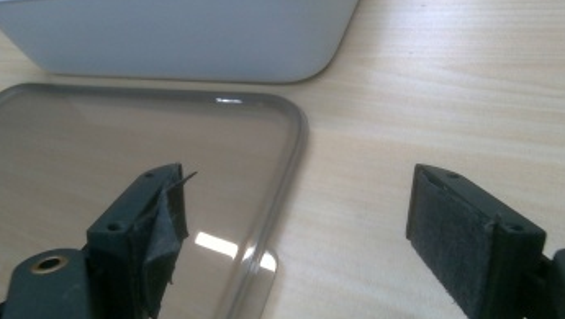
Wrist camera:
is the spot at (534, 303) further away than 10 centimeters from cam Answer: No.
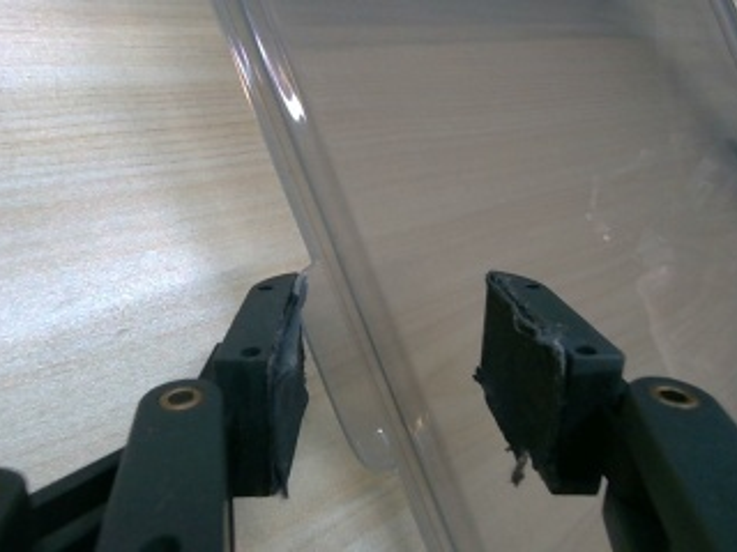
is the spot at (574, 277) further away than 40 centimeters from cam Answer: No.
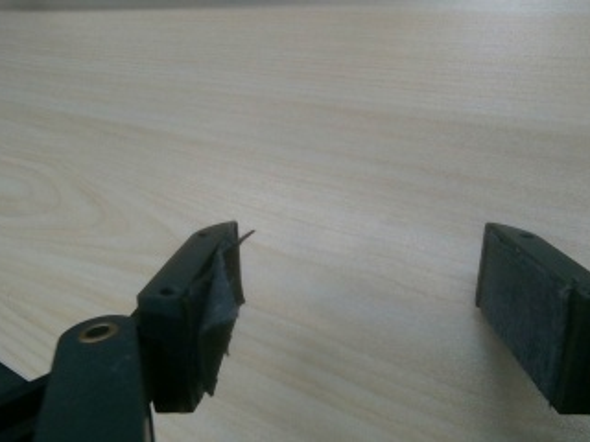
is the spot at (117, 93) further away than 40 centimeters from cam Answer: No.
